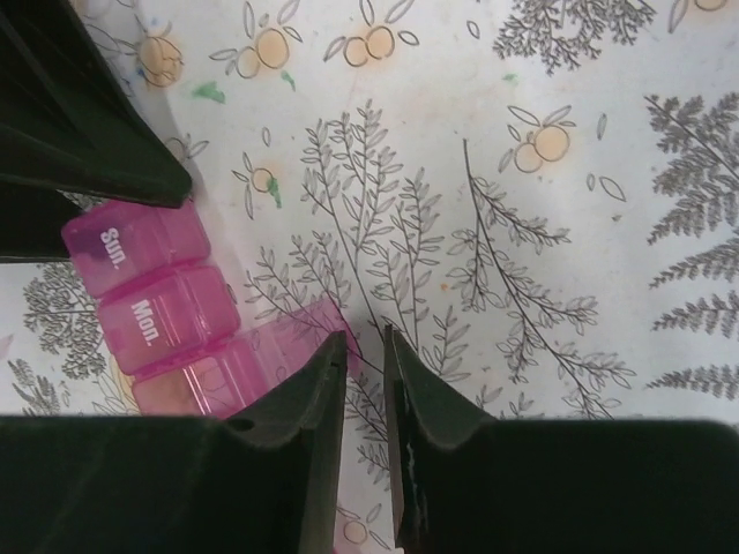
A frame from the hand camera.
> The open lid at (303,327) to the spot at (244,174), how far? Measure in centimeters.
5.7 centimetres.
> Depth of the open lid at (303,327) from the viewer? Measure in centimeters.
16.0 centimetres.
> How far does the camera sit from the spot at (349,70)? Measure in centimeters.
14.4 centimetres.
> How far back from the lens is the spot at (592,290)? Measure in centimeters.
13.5 centimetres.
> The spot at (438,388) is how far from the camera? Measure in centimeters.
9.5 centimetres.
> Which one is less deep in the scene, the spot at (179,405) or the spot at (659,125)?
The spot at (659,125).
